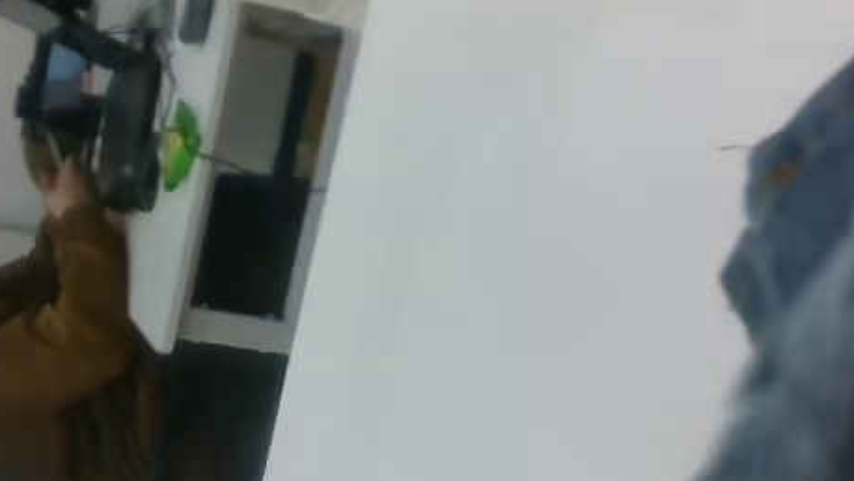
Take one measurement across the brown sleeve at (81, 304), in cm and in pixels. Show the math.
Real size ≈ 32.0 cm
Endpoints: (12, 407), (124, 242)
Size in the image = √((124 − 12)² + (407 − 242)²) = 199 px
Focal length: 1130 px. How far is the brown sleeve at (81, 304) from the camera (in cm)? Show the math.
Distance = focal length × real size ÷ size in the image = 1130 × 32.0 ÷ 199 = 181.7 cm
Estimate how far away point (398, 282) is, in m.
0.581
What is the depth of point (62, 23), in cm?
193.7
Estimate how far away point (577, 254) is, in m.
0.443
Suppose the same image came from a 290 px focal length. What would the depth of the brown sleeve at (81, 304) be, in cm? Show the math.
Distance = focal length × real size ÷ size in the image = 290 × 32.0 ÷ 199 = 46.6 cm
